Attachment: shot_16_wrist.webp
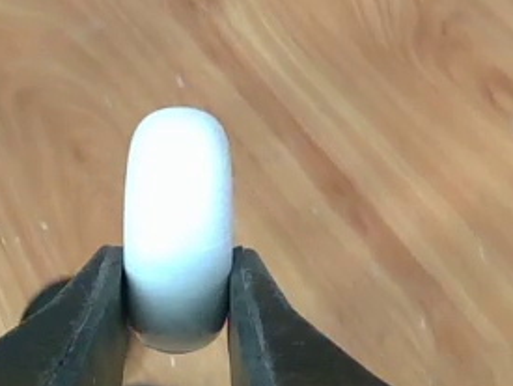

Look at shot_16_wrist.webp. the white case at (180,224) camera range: 0.12m
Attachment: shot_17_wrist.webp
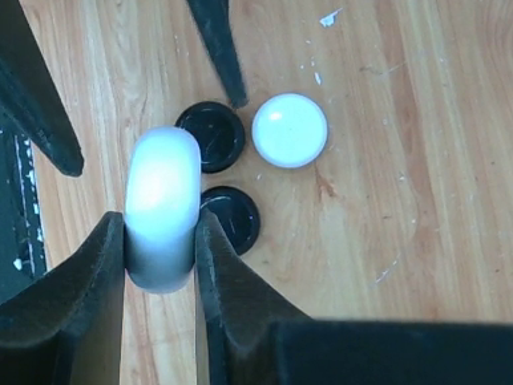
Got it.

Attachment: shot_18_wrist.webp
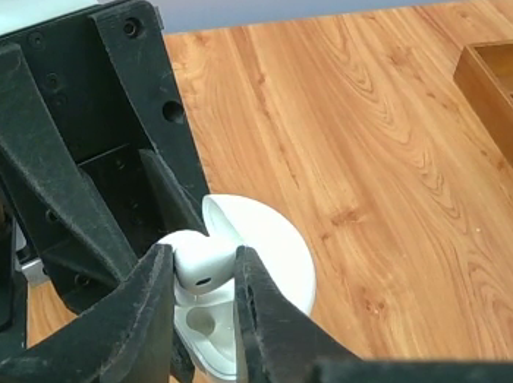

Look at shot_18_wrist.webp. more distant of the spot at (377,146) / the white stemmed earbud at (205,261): The spot at (377,146)
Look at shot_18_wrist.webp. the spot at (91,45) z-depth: 0.20m
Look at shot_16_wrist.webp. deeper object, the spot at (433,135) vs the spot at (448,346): The spot at (433,135)
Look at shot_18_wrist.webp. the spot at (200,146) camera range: 0.58m
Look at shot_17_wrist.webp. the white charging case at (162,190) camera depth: 0.13m
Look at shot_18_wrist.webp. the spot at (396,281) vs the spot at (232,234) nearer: The spot at (232,234)
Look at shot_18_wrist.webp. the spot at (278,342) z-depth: 0.09m
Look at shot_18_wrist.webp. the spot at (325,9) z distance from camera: 0.78m
